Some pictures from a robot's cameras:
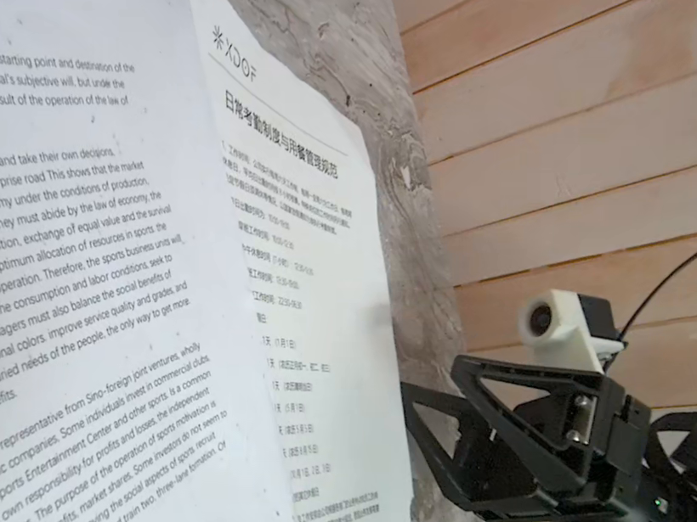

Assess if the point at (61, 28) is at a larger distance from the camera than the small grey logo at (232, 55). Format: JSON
{"result": false}
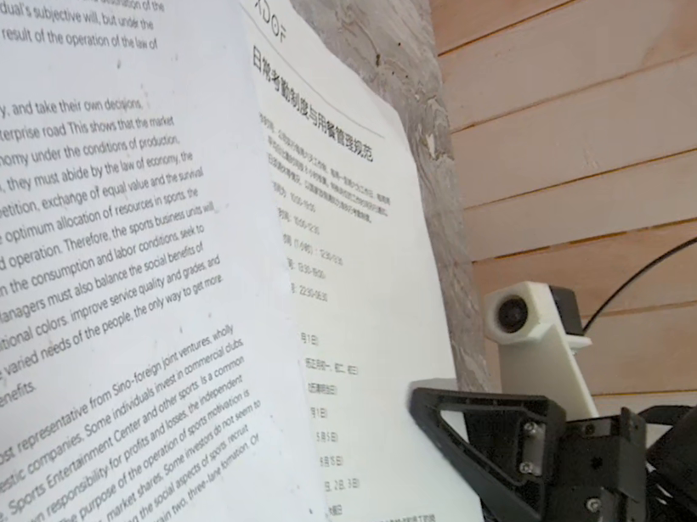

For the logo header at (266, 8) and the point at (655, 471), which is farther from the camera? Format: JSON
{"result": "point at (655, 471)"}
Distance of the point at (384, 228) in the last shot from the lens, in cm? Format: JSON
{"result_cm": 36.1}
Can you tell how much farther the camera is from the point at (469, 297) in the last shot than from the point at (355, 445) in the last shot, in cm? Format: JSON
{"result_cm": 27.9}
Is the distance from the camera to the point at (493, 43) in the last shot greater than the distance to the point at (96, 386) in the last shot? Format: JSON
{"result": true}
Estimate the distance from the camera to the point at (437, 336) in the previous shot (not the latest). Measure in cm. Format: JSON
{"result_cm": 51.9}
